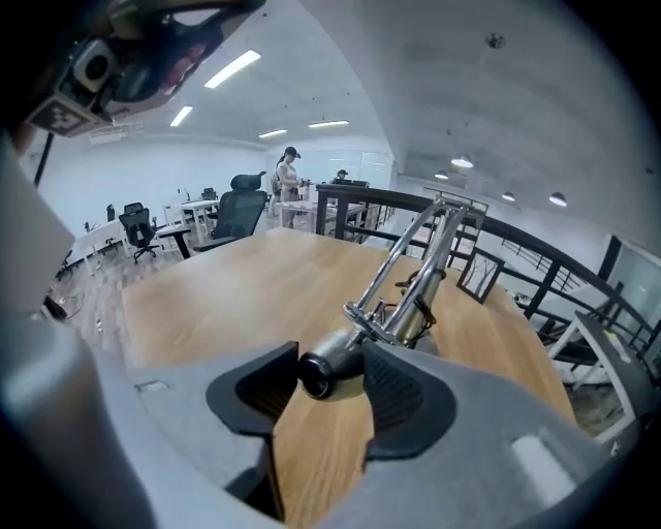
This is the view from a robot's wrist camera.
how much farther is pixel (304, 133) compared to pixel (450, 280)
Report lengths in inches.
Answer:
approximately 156.9 inches
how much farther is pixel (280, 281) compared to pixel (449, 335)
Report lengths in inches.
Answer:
approximately 5.3 inches
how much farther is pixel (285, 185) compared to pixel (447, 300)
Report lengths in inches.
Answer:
approximately 71.6 inches
